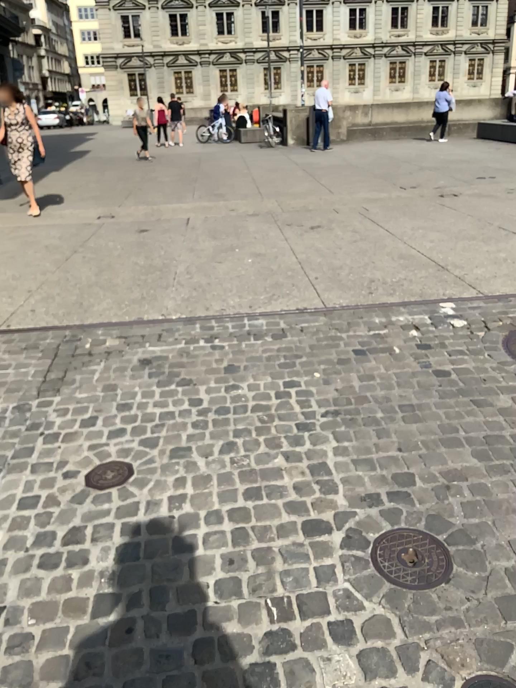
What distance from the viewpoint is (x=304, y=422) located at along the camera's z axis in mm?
2650

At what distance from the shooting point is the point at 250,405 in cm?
281

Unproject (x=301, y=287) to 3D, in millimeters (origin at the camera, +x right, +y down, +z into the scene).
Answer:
(337, -373, 4414)

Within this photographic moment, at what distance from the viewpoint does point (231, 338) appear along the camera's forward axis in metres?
3.54

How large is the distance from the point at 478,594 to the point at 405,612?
0.79 ft

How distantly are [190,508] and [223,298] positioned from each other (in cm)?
235

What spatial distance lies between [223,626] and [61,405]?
1559 mm

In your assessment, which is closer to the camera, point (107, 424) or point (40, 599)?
point (40, 599)

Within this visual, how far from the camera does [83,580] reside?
1876 mm

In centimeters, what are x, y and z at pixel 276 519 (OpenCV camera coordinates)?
(7, 66, 208)

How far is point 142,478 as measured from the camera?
7.67 ft

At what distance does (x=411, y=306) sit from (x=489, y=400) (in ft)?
4.31

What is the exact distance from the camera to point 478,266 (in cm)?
455

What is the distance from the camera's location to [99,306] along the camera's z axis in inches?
167

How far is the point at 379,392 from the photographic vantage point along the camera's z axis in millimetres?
2861

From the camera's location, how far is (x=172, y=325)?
149 inches

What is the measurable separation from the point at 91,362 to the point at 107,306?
3.29ft

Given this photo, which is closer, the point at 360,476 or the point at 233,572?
the point at 233,572

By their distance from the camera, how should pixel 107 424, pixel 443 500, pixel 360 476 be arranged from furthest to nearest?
pixel 107 424
pixel 360 476
pixel 443 500

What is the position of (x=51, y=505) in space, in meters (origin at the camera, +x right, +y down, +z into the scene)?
(-0.79, 0.65, 2.22)

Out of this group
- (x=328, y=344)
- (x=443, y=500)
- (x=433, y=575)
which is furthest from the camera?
(x=328, y=344)

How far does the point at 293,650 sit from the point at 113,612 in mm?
558

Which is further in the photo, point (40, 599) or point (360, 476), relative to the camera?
point (360, 476)
